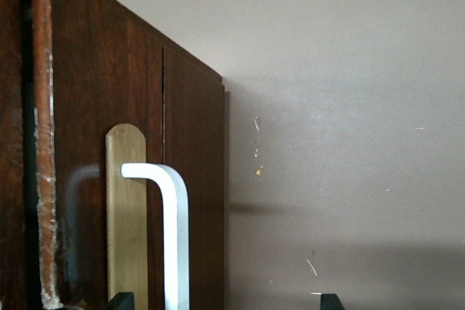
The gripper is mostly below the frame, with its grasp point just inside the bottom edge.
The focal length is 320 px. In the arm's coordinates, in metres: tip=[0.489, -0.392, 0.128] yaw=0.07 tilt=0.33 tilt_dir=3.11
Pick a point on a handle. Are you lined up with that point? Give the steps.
Handle: pixel (176, 268)
Spot straight below the gripper: (285, 239)
Gap right in the image ≈ -0.021 m
Gap up in the image ≈ 0.020 m, ignoring height (the point only appears below the landing spot because of the viewpoint)
Image right, in the arm's axes = (cos(yaw), sin(yaw)) = (cos(0.07), sin(0.07)) = (0.998, 0.070)
Image up, in the arm's axes = (-sin(yaw), cos(yaw)) = (-0.070, 0.998)
Move = gap right × image right + gap up × image up = -0.021 × (0.998, 0.070) + 0.020 × (-0.070, 0.998) = (-0.022, 0.018) m
New position = tip + move = (0.489, -0.392) + (-0.022, 0.018) = (0.467, -0.374) m
Distance to move = √((-0.022)² + 0.018²) = 0.028 m
Lined up (within 0.02 m)? 0.028 ≥ 0.02, so no
